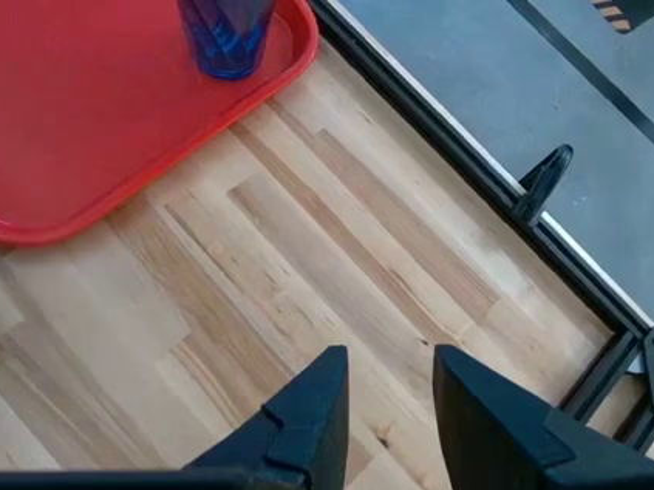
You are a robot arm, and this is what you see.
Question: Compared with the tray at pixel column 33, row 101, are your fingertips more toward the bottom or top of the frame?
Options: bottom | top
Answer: bottom

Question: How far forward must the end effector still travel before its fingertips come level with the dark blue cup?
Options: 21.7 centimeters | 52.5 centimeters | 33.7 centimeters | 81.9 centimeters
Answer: 33.7 centimeters

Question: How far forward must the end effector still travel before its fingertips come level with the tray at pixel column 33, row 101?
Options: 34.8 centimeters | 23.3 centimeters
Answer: 34.8 centimeters

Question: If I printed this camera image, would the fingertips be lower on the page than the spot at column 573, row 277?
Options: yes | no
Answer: yes

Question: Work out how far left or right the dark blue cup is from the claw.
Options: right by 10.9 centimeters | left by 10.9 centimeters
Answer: left by 10.9 centimeters

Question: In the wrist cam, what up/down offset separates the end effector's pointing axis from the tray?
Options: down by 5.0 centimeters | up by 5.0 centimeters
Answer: up by 5.0 centimeters

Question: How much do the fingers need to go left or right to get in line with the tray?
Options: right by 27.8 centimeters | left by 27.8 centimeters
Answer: left by 27.8 centimeters

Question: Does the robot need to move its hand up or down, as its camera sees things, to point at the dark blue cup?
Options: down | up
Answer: up

